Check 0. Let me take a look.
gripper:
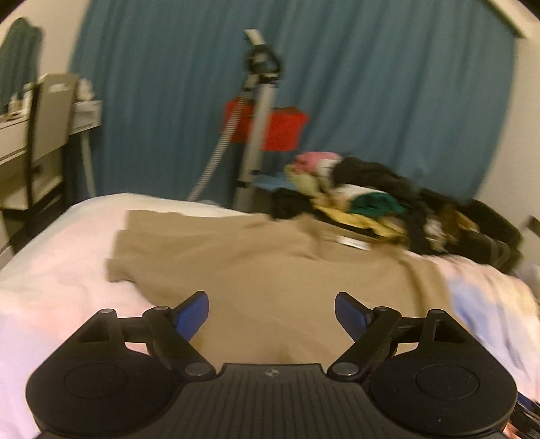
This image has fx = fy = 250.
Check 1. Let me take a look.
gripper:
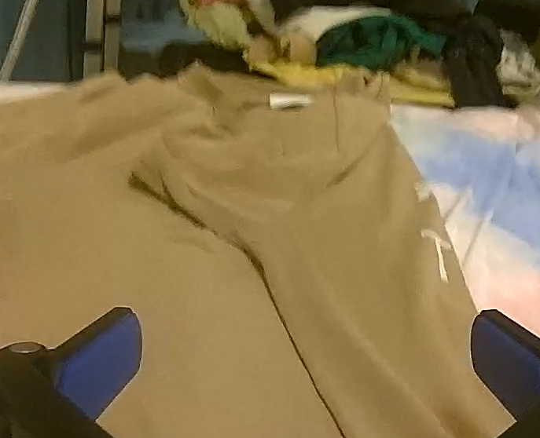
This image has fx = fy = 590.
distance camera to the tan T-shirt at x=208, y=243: 39.4 cm
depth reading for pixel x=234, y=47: 131.4 cm
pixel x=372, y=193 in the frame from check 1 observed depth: 46.9 cm
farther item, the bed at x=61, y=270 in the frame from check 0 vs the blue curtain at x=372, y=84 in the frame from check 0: the blue curtain
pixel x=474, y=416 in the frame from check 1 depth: 30.2 cm
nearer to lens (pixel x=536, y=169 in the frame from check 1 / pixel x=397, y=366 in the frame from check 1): pixel x=397, y=366 in the frame from check 1
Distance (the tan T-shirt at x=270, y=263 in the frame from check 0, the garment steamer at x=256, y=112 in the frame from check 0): 66.3 cm
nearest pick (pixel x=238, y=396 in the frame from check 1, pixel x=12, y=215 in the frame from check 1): pixel x=238, y=396 in the frame from check 1
